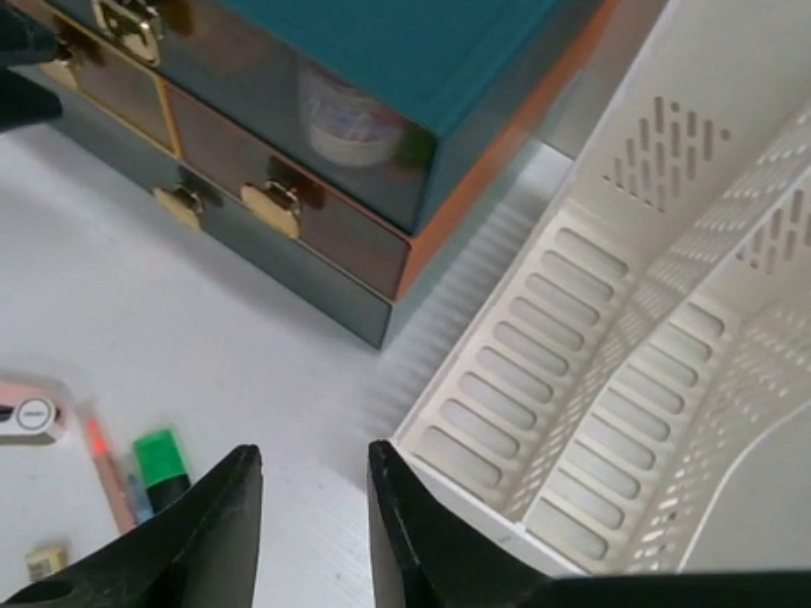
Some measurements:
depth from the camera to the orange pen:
0.442 m
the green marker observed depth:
0.440 m
